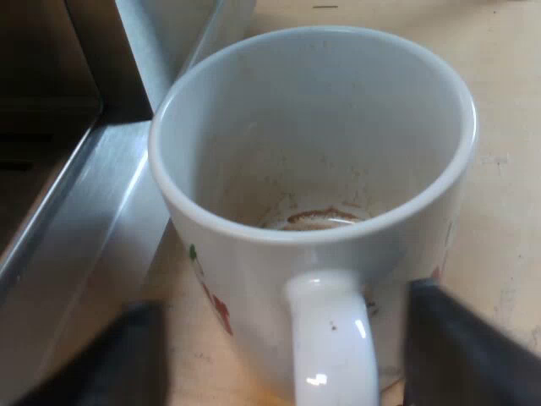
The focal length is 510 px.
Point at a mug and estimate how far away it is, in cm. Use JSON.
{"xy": [313, 152], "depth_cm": 18.7}
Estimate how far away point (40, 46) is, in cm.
18.9
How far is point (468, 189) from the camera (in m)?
0.235
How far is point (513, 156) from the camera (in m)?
0.245
